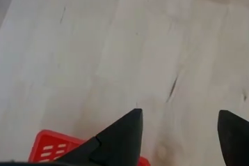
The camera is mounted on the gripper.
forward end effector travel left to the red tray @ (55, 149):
10.1cm.
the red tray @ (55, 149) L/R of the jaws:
Left.
